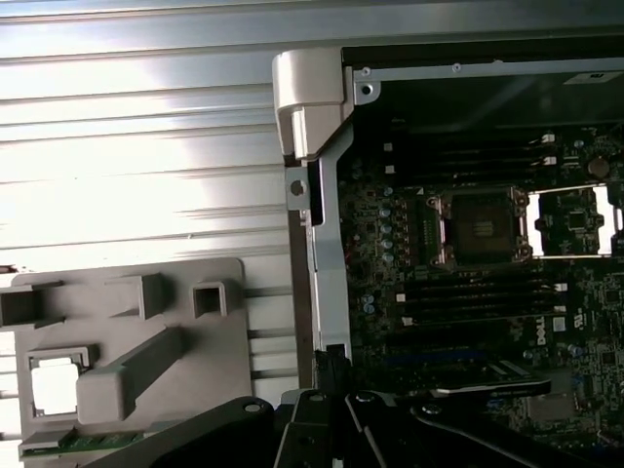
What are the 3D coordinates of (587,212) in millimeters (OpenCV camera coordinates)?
(264, -28, 364)

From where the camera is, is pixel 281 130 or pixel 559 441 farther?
pixel 559 441

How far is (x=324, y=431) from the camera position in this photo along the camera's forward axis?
9.5 centimetres

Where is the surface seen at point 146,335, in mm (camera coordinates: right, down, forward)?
(-154, 89, 363)

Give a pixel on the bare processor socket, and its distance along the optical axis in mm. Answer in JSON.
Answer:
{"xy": [479, 226], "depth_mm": 358}

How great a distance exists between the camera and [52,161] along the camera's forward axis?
1.210 ft

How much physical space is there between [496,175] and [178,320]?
0.329 metres

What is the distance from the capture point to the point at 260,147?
37.2cm

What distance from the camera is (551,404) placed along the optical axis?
0.354 metres

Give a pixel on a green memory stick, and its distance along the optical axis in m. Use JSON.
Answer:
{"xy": [94, 441], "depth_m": 0.351}

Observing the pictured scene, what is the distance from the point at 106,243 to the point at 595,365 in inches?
18.91

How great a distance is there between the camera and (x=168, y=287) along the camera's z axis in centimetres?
36.8

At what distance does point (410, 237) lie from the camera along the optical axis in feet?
1.153

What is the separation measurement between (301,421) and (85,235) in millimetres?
346

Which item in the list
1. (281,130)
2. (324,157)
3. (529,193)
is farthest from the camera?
(529,193)

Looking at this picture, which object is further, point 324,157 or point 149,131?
point 149,131

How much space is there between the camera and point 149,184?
1.215ft

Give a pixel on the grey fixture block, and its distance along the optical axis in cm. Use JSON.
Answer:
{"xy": [149, 343], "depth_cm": 30.3}

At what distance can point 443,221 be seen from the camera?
1.158 feet

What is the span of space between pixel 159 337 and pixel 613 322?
16.32 inches

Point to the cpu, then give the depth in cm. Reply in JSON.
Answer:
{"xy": [55, 386], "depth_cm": 34.6}
